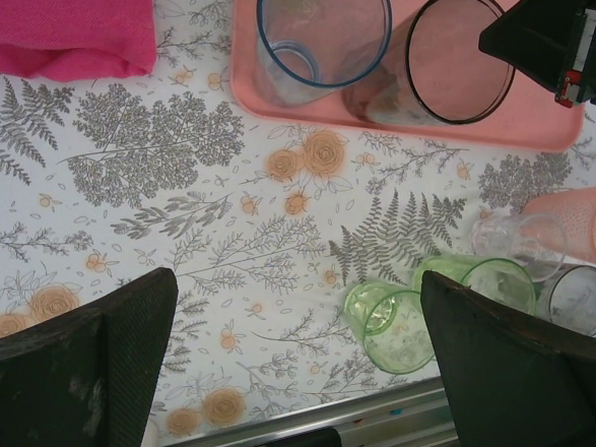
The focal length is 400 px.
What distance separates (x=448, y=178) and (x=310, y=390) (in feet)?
0.862

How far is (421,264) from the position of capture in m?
0.414

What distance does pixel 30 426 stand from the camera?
0.069 metres

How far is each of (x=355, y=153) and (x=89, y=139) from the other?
244 millimetres

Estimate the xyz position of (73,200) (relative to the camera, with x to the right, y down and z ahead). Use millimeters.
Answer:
(-196, -20, 344)

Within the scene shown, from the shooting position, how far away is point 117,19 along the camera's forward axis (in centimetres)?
30.5

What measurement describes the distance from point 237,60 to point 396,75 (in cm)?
16.4

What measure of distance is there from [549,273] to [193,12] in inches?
15.91

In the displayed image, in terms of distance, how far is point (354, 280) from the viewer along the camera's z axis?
0.406 metres

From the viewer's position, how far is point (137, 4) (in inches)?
12.31

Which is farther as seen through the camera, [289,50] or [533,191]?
[533,191]

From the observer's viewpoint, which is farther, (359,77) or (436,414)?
(436,414)

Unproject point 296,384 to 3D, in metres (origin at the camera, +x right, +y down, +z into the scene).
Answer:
(-0.001, 0.163, 0.401)

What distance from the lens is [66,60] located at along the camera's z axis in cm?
31.4

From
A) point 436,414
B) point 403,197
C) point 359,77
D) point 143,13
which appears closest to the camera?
point 359,77

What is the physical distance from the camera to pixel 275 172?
0.379 metres

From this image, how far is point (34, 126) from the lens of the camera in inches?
13.09
